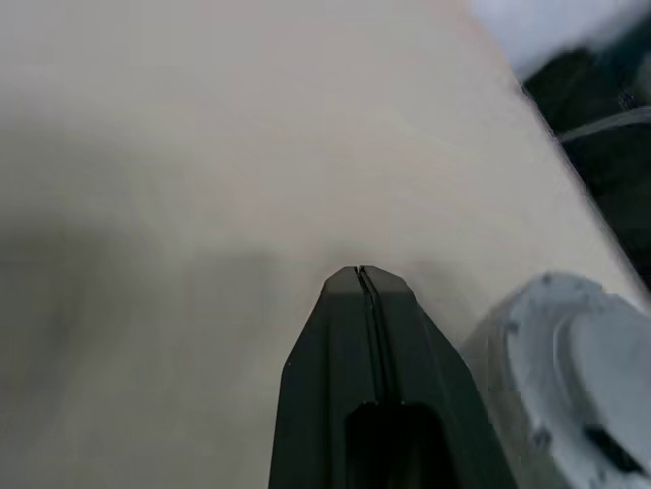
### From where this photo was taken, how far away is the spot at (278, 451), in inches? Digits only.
2.2

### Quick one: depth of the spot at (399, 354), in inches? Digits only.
2.5

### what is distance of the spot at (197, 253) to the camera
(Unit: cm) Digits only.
13.3

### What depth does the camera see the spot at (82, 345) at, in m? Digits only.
0.100

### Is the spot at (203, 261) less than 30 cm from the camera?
yes

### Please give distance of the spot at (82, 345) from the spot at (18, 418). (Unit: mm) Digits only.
19

